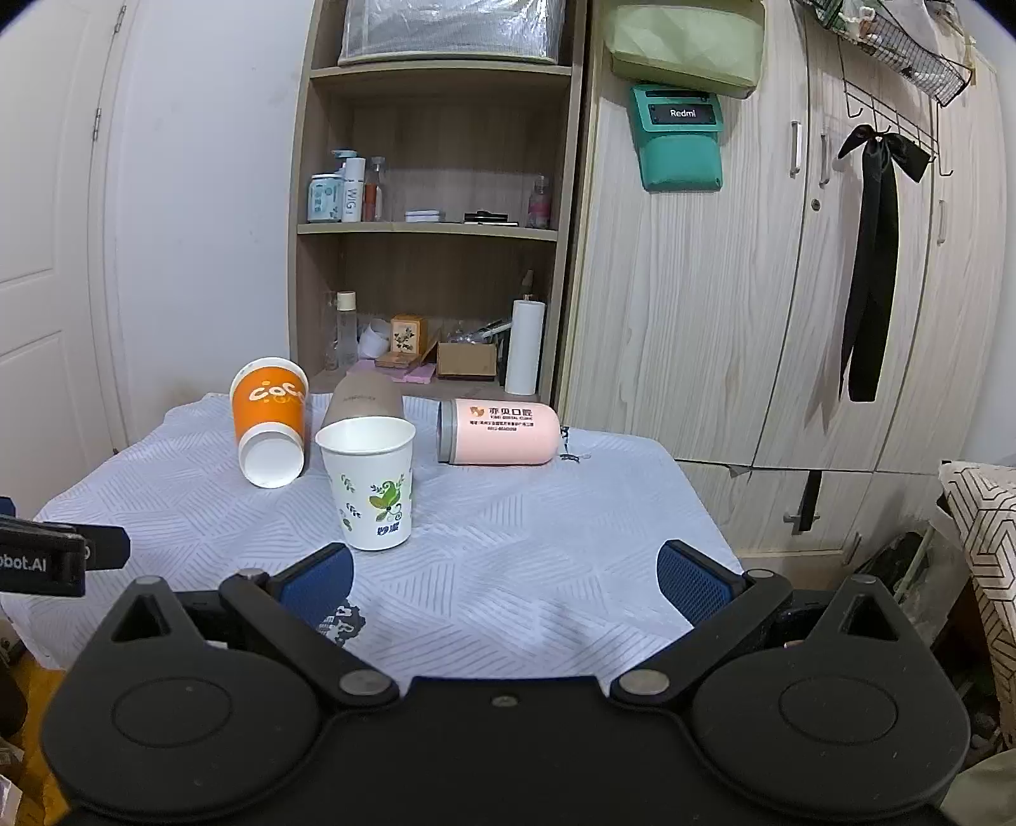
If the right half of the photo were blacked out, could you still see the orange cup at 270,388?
yes
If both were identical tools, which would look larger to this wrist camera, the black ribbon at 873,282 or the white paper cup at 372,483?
the white paper cup
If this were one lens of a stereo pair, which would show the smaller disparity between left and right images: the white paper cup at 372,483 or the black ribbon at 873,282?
the black ribbon
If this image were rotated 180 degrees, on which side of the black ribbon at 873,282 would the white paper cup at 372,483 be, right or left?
right
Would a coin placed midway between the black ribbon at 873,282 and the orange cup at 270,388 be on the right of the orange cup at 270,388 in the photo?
yes
